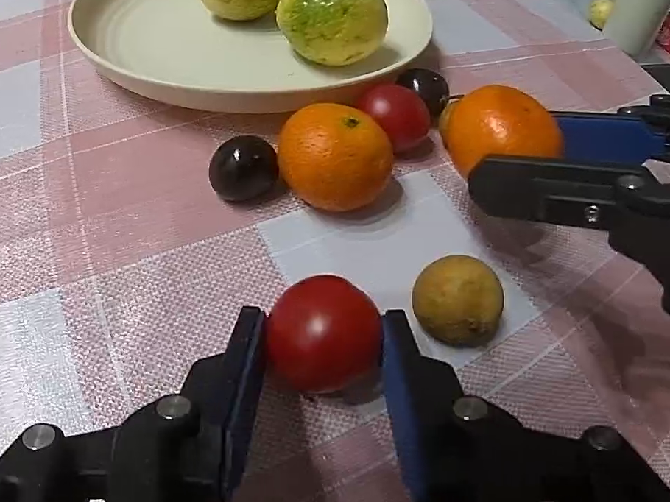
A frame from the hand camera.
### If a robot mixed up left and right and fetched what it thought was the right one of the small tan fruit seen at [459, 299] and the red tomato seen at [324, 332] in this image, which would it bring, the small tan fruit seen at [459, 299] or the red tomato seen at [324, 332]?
the red tomato

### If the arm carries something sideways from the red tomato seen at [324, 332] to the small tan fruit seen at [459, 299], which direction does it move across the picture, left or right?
right

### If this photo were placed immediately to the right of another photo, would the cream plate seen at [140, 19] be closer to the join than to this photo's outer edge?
yes

